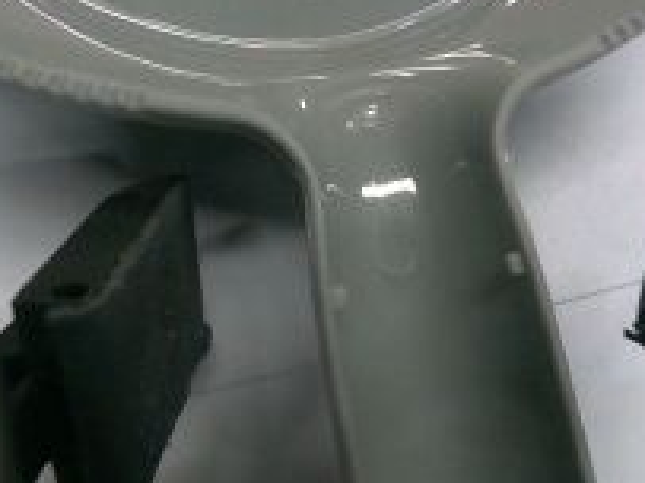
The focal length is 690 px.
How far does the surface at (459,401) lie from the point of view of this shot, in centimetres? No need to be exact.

about 9cm

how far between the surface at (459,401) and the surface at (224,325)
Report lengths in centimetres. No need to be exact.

about 4cm

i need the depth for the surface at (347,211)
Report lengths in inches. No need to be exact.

about 4in

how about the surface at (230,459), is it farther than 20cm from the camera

no

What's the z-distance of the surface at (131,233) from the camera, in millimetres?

about 85mm

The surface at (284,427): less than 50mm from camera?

no

